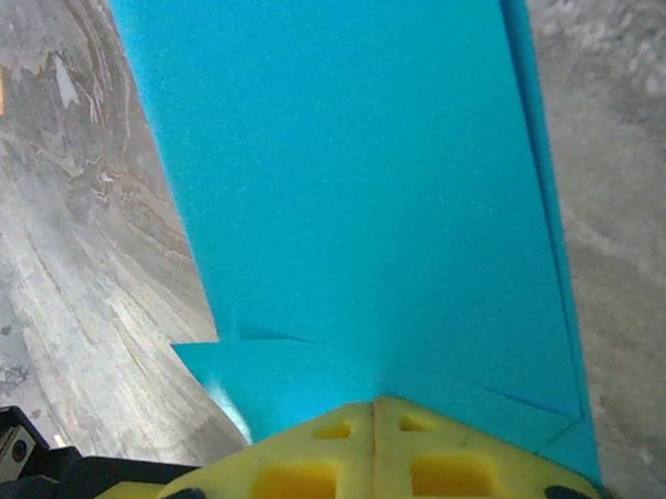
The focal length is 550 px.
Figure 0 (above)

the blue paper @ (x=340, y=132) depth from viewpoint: 8.3 centimetres
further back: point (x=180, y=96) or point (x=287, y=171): point (x=180, y=96)
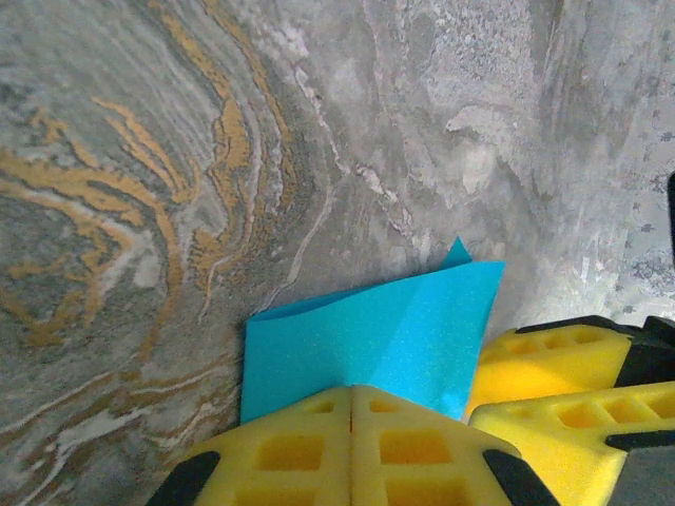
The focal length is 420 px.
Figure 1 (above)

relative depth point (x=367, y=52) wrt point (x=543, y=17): -6.8 centimetres
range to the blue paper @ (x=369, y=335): 9.5 centimetres
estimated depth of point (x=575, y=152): 22.2 centimetres
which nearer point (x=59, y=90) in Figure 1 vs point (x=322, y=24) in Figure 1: point (x=59, y=90) in Figure 1
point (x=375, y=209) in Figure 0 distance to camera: 8.3 centimetres
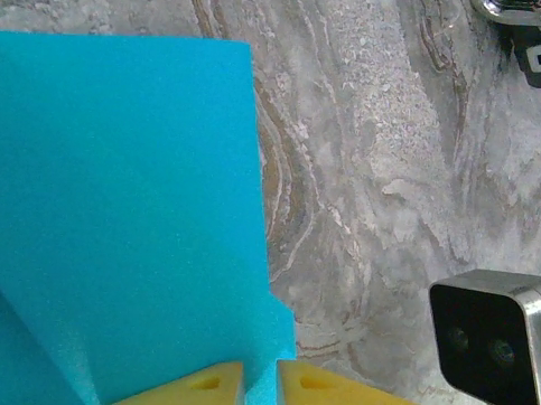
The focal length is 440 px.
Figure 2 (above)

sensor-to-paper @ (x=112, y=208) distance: 7.1 centimetres
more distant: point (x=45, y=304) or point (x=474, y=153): point (x=474, y=153)
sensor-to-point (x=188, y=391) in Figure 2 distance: 7.4 centimetres
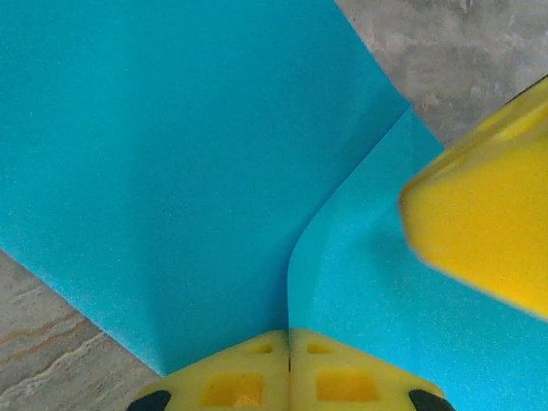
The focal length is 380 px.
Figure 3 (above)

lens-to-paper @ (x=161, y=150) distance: 8.4 centimetres
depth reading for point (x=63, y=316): 7.5 centimetres
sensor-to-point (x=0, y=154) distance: 7.2 centimetres
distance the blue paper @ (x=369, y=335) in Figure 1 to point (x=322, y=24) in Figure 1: 6.4 centimetres
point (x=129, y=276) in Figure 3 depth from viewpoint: 8.1 centimetres
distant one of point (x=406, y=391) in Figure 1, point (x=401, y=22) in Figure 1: point (x=406, y=391) in Figure 1
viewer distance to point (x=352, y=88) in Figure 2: 15.3 centimetres
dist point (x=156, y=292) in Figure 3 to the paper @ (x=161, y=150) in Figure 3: 3.1 centimetres
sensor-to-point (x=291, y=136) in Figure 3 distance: 9.8 centimetres
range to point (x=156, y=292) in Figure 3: 8.3 centimetres
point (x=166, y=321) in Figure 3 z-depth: 8.4 centimetres
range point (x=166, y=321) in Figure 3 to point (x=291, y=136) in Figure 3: 5.3 centimetres
